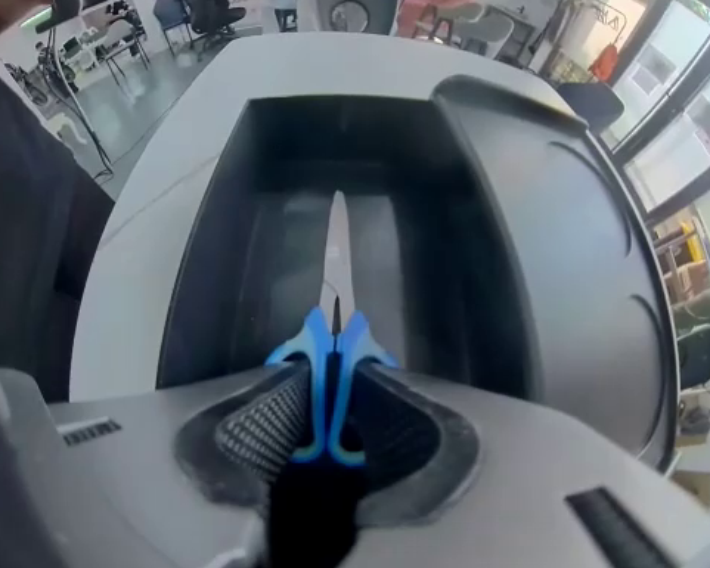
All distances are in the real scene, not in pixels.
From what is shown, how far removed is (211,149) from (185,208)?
67 mm

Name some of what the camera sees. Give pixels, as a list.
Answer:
- scissors (331, 357)
- black box (208, 258)

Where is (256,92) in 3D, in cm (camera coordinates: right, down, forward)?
(-11.3, -22.0, 18.5)

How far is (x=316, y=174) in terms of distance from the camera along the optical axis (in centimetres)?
15.7

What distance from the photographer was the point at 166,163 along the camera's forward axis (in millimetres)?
151

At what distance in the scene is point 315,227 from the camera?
148 millimetres

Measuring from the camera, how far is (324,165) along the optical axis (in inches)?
6.24

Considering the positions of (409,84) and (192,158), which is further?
(409,84)

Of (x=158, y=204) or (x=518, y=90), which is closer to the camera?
(x=158, y=204)

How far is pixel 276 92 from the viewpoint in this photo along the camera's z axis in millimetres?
187

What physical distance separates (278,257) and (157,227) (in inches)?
4.36

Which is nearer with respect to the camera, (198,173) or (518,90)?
(198,173)

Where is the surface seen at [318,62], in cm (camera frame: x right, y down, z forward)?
(-4.5, -29.7, 21.1)

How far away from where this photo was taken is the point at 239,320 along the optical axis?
13.1cm

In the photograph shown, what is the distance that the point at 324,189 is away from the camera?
15.5 centimetres

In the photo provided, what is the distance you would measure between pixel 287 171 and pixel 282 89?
14.1cm

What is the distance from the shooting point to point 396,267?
5.79 inches

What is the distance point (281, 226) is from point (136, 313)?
0.128 metres
